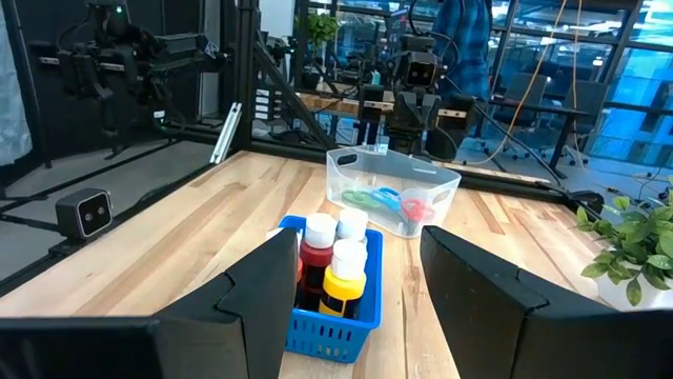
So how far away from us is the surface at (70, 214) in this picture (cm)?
36.6 centimeters
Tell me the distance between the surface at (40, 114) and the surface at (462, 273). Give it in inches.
128.5 inches
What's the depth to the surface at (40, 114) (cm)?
245.9 centimeters
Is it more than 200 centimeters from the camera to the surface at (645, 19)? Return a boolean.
true
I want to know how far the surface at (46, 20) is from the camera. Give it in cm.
219.1 centimeters
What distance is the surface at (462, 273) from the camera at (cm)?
8.5 centimeters
